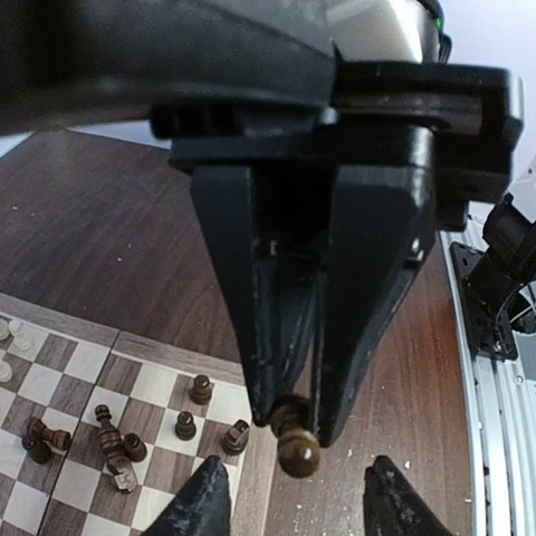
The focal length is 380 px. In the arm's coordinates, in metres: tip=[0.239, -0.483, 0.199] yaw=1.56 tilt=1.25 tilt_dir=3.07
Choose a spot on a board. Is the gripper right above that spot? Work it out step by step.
Board: pixel (80, 365)
Going straight down, the gripper lands at: (298, 473)
Error right in the image ≈ -0.143 m
Error up in the image ≈ 0.106 m
Image right, in the arm's axes = (cos(yaw), sin(yaw)) = (cos(1.56), sin(1.56)) = (0.011, 1.000)
Image up, in the arm's axes = (-sin(yaw), cos(yaw)) = (-1.000, 0.011)
Move = error right * image right + error up * image up = -0.143 * (0.011, 1.000) + 0.106 * (-1.000, 0.011) = (-0.108, -0.142) m
Target = tip + move = (0.239, -0.483) + (-0.108, -0.142) = (0.131, -0.625) m
Length of the move = sqrt((-0.108)^2 + (-0.142)^2) = 0.178 m
Lined up (within 0.02 m)? 0.178 >= 0.02, so no
